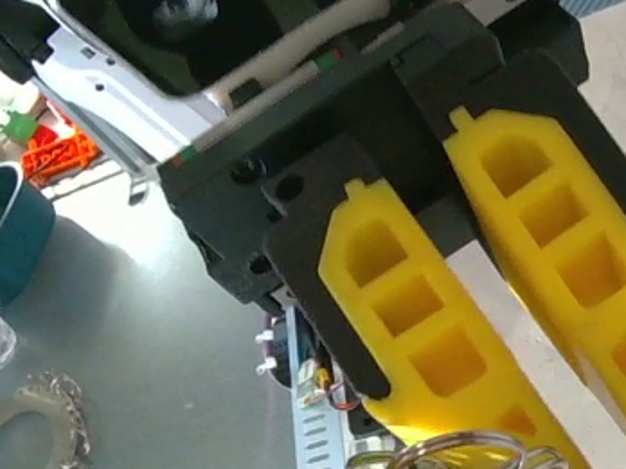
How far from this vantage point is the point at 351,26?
16.5 centimetres

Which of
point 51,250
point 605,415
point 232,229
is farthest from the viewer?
point 51,250

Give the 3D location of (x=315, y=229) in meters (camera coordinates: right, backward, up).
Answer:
(0.001, -0.134, 0.001)

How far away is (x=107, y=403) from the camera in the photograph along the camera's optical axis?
659mm

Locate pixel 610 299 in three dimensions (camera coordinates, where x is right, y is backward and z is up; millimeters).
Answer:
(50, -114, -11)

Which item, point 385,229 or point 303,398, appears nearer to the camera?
point 385,229

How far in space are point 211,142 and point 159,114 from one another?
0.33m

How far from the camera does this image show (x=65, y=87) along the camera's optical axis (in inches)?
18.55

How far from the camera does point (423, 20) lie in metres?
0.14

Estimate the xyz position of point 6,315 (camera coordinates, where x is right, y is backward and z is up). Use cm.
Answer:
(-32.4, -78.9, -8.7)

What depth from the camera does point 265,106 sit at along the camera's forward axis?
0.500 ft

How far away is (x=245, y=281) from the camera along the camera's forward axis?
0.17m

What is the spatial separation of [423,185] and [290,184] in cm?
3.4

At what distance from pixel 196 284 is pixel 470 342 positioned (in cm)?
59.1

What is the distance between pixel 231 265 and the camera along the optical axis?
162 mm

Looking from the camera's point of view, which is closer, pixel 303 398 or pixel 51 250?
pixel 303 398

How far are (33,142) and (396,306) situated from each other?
88.8cm

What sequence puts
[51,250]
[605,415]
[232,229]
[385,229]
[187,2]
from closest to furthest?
[187,2] < [385,229] < [232,229] < [605,415] < [51,250]

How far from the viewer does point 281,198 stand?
5.69 inches

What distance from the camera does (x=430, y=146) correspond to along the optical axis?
0.15 m

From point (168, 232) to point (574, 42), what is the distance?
2.064 feet

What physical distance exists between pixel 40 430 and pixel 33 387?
4.9cm
